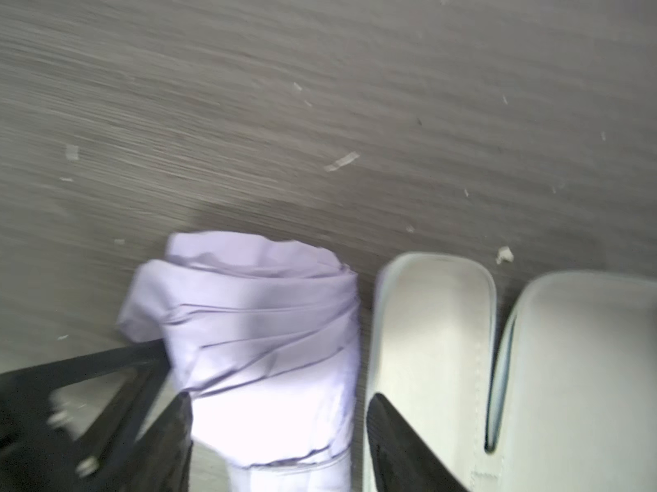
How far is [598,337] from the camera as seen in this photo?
19.9cm

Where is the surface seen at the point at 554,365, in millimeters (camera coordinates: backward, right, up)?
(-195, 139, -70)

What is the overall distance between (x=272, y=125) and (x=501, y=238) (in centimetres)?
16.3

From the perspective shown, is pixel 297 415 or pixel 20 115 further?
pixel 20 115

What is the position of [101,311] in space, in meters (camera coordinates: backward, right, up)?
(-0.165, -0.152, -0.041)

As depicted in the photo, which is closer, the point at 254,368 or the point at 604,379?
the point at 254,368

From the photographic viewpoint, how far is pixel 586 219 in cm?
20.1

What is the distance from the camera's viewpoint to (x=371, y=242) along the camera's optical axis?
0.19 meters

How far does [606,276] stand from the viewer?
0.20 meters

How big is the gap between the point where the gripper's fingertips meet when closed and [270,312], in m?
0.05

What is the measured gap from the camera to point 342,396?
14.1 centimetres

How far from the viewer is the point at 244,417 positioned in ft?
0.43

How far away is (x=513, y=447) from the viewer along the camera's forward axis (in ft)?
0.62

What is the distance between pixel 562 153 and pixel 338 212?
5.81 inches

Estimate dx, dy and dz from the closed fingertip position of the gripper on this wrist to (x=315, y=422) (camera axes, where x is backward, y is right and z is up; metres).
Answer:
(-0.043, 0.006, -0.030)

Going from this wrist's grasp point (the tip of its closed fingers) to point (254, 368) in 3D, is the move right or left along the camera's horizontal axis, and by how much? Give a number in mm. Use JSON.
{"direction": "left", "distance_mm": 24}

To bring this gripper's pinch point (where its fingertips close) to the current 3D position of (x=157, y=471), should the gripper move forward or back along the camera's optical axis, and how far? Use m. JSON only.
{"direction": "back", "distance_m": 0.030}

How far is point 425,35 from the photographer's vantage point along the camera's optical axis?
0.20 m

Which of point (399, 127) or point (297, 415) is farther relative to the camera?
point (399, 127)

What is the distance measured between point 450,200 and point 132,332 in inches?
8.66

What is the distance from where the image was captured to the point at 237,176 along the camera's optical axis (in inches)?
7.00

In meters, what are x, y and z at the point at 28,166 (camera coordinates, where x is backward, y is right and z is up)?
(-0.163, -0.208, 0.052)

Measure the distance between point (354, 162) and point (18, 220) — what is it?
232mm

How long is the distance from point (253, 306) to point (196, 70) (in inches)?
6.12

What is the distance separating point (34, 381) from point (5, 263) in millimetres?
150
